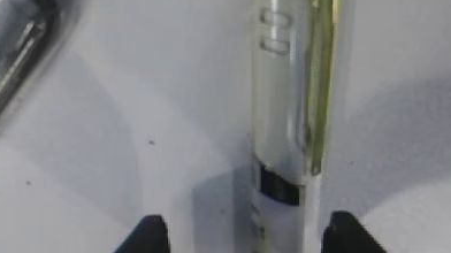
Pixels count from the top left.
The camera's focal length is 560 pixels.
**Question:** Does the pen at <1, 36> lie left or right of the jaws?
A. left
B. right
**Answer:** A. left

